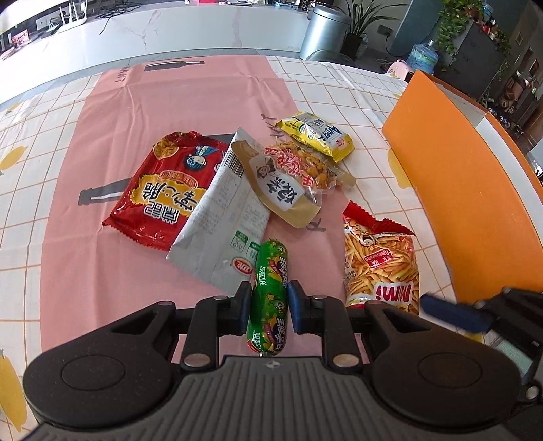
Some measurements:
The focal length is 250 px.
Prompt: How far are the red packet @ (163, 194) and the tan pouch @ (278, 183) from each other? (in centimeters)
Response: Going straight from the red packet @ (163, 194) to the tan pouch @ (278, 183) covers 9.3 cm.

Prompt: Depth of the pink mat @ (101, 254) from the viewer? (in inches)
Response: The camera sees the pink mat @ (101, 254) at a depth of 6.5 in.

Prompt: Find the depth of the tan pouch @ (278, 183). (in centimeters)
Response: The distance from the camera to the tan pouch @ (278, 183) is 21.0 cm.

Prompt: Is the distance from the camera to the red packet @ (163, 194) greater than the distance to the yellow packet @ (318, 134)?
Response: No.

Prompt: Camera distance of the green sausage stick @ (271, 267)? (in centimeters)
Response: The green sausage stick @ (271, 267) is at a depth of 15.6 cm.

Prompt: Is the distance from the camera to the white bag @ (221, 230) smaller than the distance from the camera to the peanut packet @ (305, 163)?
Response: Yes.

